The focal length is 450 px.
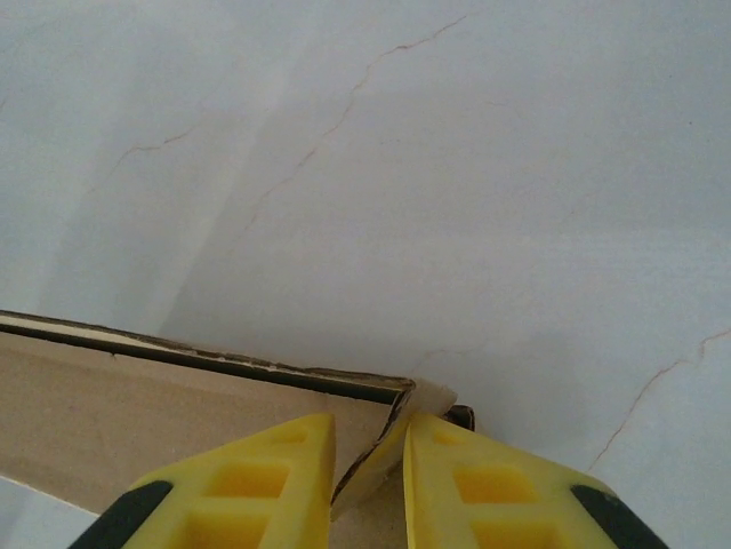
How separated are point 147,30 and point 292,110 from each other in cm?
19.5

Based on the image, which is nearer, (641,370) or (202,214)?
(641,370)

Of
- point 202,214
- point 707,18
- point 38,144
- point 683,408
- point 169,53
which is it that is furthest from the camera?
point 38,144

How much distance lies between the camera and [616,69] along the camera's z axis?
0.258 metres

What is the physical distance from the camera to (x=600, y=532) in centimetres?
5.4

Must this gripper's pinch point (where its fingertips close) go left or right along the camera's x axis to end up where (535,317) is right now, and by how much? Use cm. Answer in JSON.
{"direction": "right", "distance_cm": 9.6}

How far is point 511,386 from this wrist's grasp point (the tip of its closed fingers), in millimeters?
181

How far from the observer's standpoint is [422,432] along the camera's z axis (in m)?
0.081

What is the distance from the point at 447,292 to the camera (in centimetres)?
27.4

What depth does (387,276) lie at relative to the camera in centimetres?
29.0

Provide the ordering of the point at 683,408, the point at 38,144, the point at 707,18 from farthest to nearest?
the point at 38,144 → the point at 707,18 → the point at 683,408

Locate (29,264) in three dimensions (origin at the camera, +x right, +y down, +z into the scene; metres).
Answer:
(-0.319, -0.009, 0.424)

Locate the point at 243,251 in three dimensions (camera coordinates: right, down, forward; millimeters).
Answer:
(-89, -17, 335)

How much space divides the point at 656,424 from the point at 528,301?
0.285 ft

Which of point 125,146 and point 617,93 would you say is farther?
point 125,146

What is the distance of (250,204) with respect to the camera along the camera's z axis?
1.112 feet

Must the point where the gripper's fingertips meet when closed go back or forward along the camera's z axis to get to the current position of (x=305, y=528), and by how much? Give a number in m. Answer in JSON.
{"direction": "back", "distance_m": 0.035}

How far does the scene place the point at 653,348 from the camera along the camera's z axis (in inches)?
9.06

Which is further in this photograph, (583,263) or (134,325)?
(134,325)

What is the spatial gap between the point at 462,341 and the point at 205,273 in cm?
20.0

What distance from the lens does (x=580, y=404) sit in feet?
0.782

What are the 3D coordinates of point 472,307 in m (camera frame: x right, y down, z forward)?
(0.065, 0.019, 0.267)

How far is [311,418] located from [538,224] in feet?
0.704

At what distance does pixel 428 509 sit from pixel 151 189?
0.384 meters

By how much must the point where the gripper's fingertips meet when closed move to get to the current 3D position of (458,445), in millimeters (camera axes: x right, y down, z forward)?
(15, -5, -18)

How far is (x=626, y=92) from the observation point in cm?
25.4

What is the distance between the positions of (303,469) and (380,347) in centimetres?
21.8
